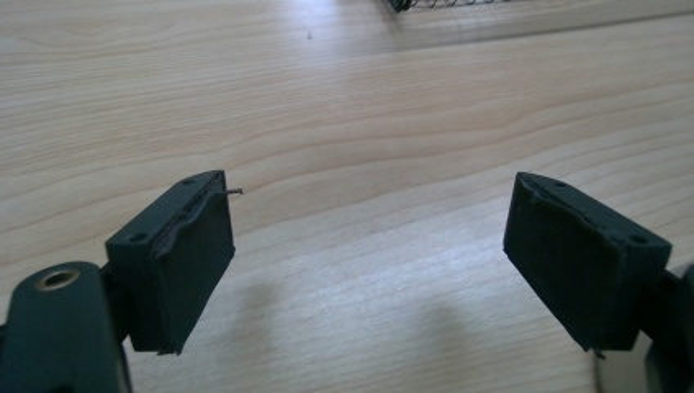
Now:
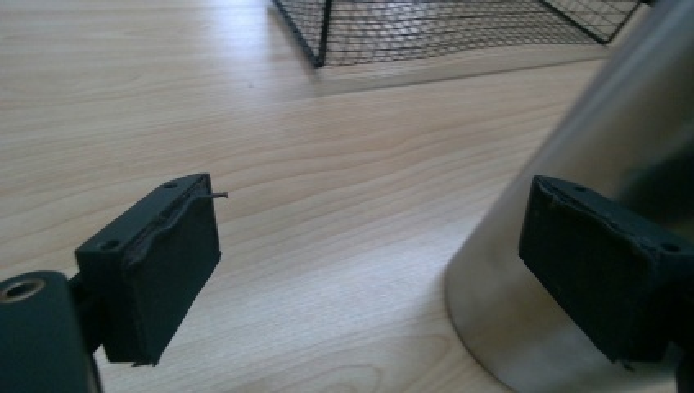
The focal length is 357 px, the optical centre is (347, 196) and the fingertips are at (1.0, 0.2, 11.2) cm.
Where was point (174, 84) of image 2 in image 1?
[214, 33]
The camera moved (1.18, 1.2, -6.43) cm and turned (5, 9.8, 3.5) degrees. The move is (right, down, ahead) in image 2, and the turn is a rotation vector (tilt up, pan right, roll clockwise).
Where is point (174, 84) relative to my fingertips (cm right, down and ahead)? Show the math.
Same point in image 1: (214, 33)
Lens distortion: small
Corrected for the turn = (214, 33) rotated by (-5, -9.8, -3.5) degrees = (136, 68)
Disparity in x = 136 - 174 = -38 px
Pixels from centre = 136 - 347 = -211 px
Depth = (focal length * move right - pixels from centre * move ahead) / disparity = (357 * 1.18 - (-211) * (-6.43)) / (-38) = (421.26 - 1356.73) / (-38) = -935.47 / (-38) = 24.6 cm
Right of the camera: about -12.1 cm
Down from the camera: about -7.9 cm
Offset = (right, down, depth) - fingertips = (-12.1, -7.9, 24.6) - (1.0, 0.2, 11.2) = (-13.1, -8.1, 13.4) cm
Is that point where the fingertips would close? no
